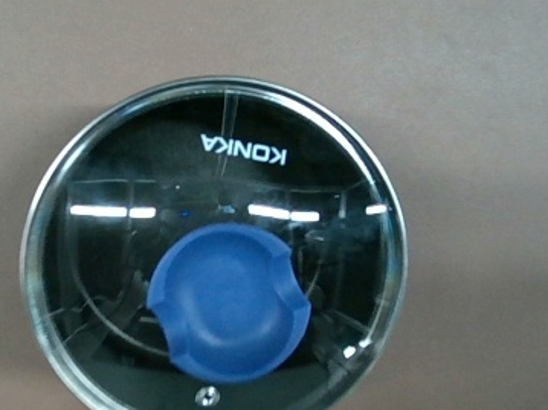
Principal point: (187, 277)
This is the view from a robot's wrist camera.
**Camera-frame coordinates of the blue knob (x right, y up, z backward), in cm?**
(1.7, -1.2, -22.3)

**Camera-frame coordinates of the lid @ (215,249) (x right, y up, z backward), in cm?**
(1.0, 1.1, -21.8)

